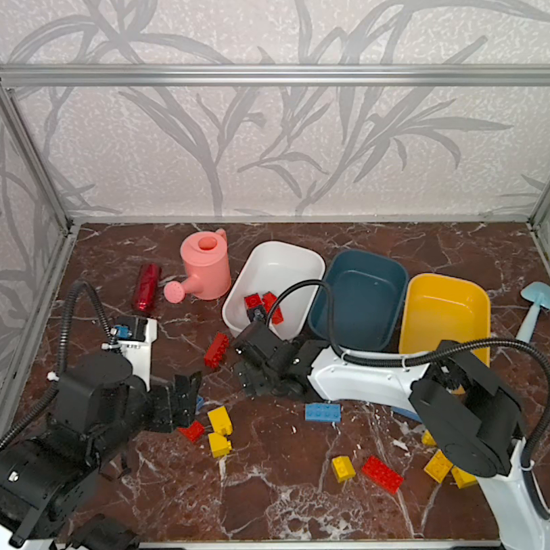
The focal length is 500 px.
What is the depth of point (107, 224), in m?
1.224
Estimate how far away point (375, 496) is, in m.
0.828
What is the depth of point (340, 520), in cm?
80.4
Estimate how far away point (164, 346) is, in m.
1.011
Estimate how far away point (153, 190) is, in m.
1.204
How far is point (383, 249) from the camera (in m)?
1.179
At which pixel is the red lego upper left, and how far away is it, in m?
(213, 358), 0.965 m
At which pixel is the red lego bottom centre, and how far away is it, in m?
(377, 470), 0.832 m
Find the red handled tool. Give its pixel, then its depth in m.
(147, 285), 1.063 m
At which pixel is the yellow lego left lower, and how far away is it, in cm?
(220, 447), 86.0 cm
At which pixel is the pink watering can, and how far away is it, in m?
(204, 254), 1.016 m
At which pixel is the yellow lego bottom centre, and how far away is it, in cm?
(344, 470), 82.9 cm
